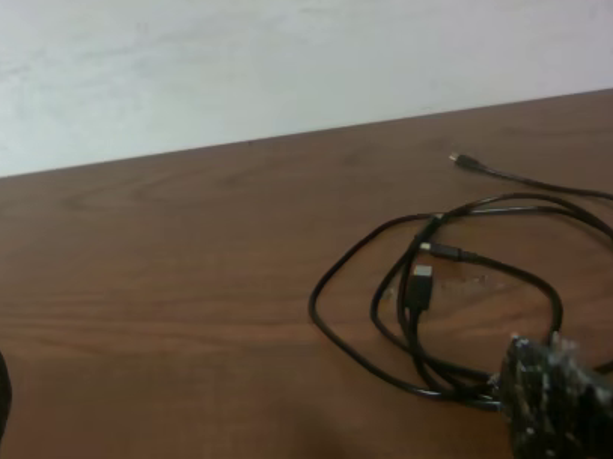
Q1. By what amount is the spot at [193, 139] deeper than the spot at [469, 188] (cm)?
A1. 15.8 cm

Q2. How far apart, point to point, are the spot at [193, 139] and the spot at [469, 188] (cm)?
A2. 33.5 cm

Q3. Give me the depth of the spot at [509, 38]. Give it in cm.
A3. 54.2 cm

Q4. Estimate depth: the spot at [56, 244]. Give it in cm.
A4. 47.3 cm

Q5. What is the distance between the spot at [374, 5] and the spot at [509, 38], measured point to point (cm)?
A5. 14.8 cm

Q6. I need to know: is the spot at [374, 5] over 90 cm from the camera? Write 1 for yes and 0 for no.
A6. 0

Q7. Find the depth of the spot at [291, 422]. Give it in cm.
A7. 27.8 cm

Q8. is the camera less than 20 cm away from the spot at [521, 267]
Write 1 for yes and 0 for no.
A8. 0

